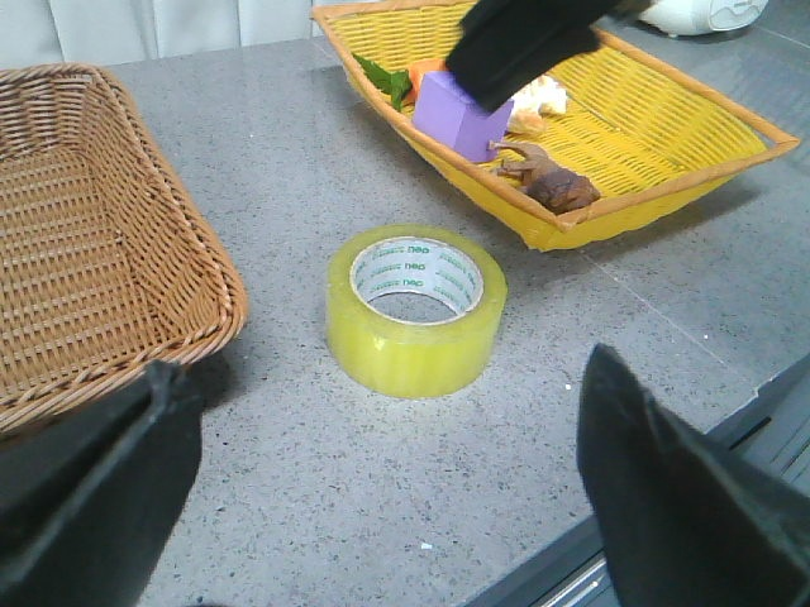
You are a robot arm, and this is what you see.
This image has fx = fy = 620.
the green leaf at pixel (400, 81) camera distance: 0.590 m
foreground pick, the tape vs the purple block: the tape
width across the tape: 0.101 m
